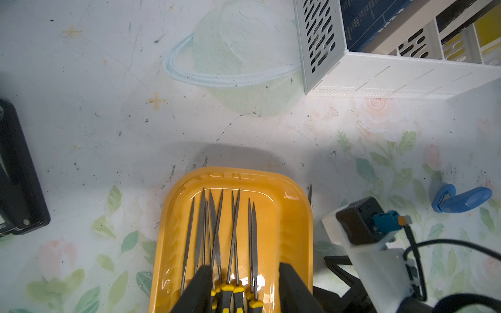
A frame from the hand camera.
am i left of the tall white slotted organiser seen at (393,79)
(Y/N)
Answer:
Y
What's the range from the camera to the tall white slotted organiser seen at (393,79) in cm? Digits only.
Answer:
27.4
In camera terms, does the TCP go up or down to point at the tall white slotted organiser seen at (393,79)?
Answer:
up
